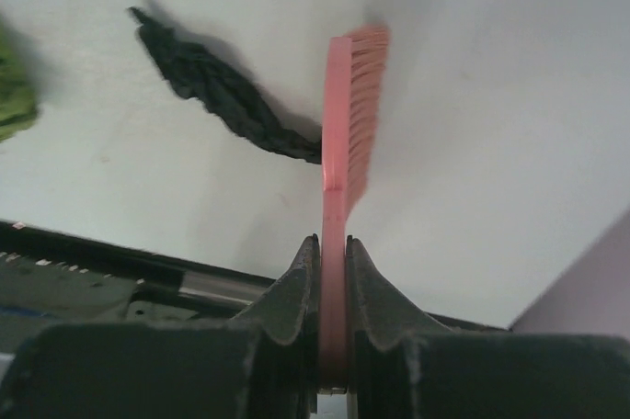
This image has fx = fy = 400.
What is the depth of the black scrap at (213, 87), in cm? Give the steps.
Actual size ~ 12.4 cm
Edge pixels: (137, 30), (312, 163)
Size in pixels = sqrt((312 - 137)**2 + (163 - 30)**2) = 220 px
Depth = focal length * actual size / size in pixels = 400 * 12.4 / 220 = 22.5 cm
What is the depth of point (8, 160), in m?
0.243
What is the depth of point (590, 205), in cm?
33.1
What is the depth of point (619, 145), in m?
0.299
